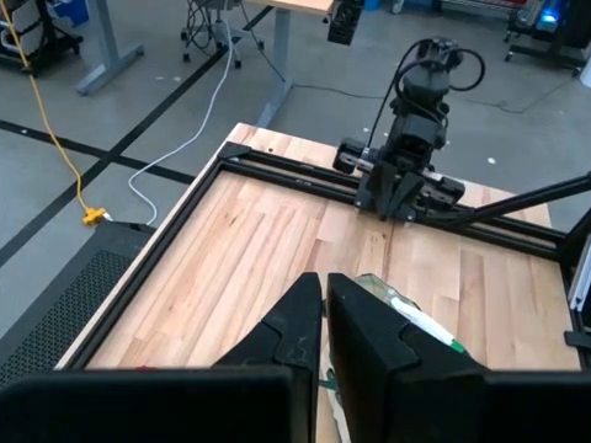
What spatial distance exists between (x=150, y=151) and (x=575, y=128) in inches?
115.43

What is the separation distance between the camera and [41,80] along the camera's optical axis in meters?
2.643

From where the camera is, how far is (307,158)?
3.101ft

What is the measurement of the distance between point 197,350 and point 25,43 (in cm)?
281.5

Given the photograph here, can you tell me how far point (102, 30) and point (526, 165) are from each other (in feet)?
9.366

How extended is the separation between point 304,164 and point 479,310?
46.3 centimetres

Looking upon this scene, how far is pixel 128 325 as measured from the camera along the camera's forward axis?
2.019ft

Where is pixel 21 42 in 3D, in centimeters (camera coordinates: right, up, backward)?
(-173.3, 113.3, -247.2)

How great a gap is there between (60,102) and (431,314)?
2660 mm

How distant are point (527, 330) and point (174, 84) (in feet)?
8.799

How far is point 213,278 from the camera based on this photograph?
691 mm

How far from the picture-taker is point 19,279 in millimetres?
1603

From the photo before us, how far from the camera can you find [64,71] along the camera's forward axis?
8.995ft

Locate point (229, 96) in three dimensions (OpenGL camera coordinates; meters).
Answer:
(-0.452, 0.854, -2.721)

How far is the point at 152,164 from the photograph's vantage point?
217.3 centimetres

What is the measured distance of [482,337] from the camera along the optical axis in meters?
0.663

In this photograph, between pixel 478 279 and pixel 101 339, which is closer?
pixel 101 339

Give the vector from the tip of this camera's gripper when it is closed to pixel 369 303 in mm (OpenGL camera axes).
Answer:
(7, 3, 25)

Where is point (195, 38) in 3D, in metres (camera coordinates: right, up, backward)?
(-0.817, 1.485, -3.220)

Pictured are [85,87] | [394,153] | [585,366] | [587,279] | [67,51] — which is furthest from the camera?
[67,51]

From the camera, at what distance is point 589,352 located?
662 mm

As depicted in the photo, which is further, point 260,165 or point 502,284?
point 260,165

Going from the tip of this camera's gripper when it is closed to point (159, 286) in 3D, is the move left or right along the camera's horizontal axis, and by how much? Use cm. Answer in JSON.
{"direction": "left", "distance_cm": 23.9}

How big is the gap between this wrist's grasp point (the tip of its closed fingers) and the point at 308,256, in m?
0.639

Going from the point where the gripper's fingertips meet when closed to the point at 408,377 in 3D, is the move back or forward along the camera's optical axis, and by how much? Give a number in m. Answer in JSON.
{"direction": "back", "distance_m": 0.054}

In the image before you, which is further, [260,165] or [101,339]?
[260,165]

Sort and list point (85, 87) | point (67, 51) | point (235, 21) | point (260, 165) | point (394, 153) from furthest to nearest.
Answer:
point (235, 21) > point (67, 51) > point (85, 87) > point (260, 165) > point (394, 153)
